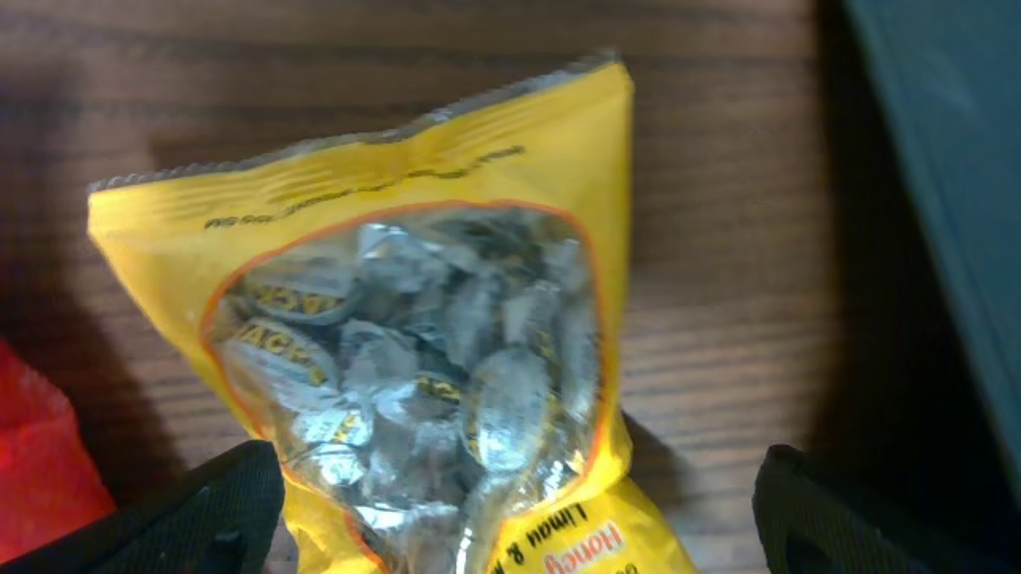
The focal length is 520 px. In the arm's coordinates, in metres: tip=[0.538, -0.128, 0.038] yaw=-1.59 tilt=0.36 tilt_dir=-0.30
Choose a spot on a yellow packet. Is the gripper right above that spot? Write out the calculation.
Yellow packet: pixel (374, 273)
Where the gripper would land: (505, 455)
Gap right in the image ≈ -0.026 m
Gap up in the image ≈ 0.036 m
Image right, in the arm's axes = (cos(yaw), sin(yaw)) = (cos(-1.59), sin(-1.59)) = (-0.019, -1.000)
Image up, in the arm's axes = (-sin(yaw), cos(yaw)) = (1.000, -0.019)
Move = gap right × image right + gap up × image up = -0.026 × (-0.019, -1.000) + 0.036 × (1.000, -0.019) = (0.036, 0.025) m
Goal = tip + move = (0.538, -0.128) + (0.036, 0.025) = (0.574, -0.103) m
Length of the move = √(0.036² + 0.025²) = 0.044 m
Lined up (within 0.02 m)? 0.044 ≥ 0.02, so no
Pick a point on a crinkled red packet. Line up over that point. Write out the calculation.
Crinkled red packet: pixel (55, 496)
Where the gripper would land: (505, 455)
Gap right in the image ≈ -0.091 m
Gap up in the image ≈ -0.011 m
Image right, in the arm's axes = (cos(yaw), sin(yaw)) = (cos(-1.59), sin(-1.59)) = (-0.019, -1.000)
Image up, in the arm's axes = (-sin(yaw), cos(yaw)) = (1.000, -0.019)
Move = gap right × image right + gap up × image up = -0.091 × (-0.019, -1.000) + (-0.011) × (1.000, -0.019) = (-0.009, 0.091) m
Goal = tip + move = (0.538, -0.128) + (-0.009, 0.091) = (0.529, -0.037) m
Length of the move = √((-0.009)² + 0.091²) = 0.091 m
Lined up already (within 0.02 m)? 0.091 ≥ 0.02, so no
